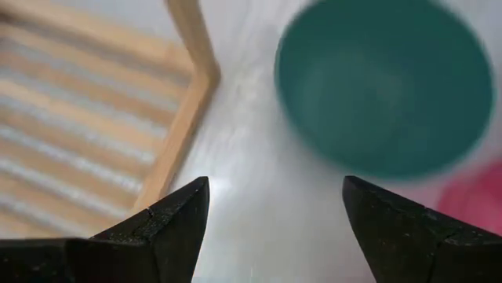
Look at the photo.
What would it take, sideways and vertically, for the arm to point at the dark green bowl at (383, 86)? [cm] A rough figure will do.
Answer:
Right 12 cm / up 2 cm.
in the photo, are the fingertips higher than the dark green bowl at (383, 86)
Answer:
No.
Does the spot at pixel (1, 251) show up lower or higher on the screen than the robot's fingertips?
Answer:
Lower.
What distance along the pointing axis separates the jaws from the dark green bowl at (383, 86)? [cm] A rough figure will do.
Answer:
Around 16 cm.
